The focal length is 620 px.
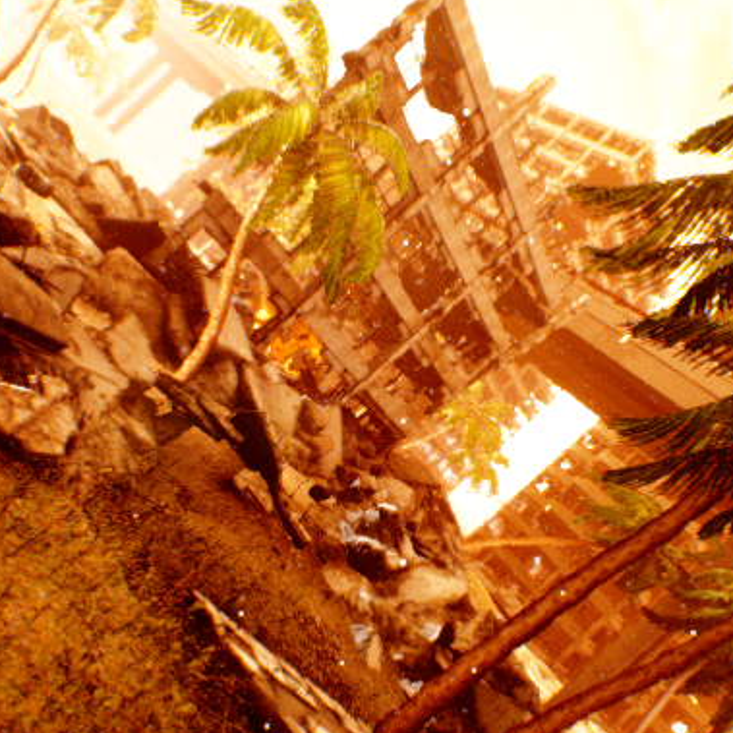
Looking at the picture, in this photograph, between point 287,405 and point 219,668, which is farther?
point 287,405

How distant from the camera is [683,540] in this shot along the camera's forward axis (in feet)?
148

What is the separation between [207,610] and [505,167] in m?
20.4

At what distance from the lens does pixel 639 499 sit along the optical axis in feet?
87.9

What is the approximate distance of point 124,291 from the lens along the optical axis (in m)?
17.1

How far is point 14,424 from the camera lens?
6485 millimetres

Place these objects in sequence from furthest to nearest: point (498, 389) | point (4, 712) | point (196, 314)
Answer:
point (498, 389), point (196, 314), point (4, 712)

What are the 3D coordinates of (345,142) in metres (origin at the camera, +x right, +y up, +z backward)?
(-0.42, 4.68, -13.80)

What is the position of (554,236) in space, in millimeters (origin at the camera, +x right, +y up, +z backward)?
(22864, 15314, -76255)

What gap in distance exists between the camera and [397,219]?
22.5 m

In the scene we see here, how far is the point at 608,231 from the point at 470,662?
70.3m

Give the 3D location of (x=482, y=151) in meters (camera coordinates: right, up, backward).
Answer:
(4.17, 7.49, -22.81)

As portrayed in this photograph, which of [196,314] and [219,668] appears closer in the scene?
[219,668]

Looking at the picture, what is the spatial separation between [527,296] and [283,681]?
26291mm

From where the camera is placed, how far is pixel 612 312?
38383 mm

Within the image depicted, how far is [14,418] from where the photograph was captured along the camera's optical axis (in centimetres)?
652

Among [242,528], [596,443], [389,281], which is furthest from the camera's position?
[596,443]

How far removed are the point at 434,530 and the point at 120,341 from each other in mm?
16622

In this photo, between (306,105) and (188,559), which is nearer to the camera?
(188,559)

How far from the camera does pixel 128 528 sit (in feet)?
30.5

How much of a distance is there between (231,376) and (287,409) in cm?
368

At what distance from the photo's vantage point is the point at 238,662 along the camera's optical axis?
23.3ft

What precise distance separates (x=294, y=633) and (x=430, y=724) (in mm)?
3798
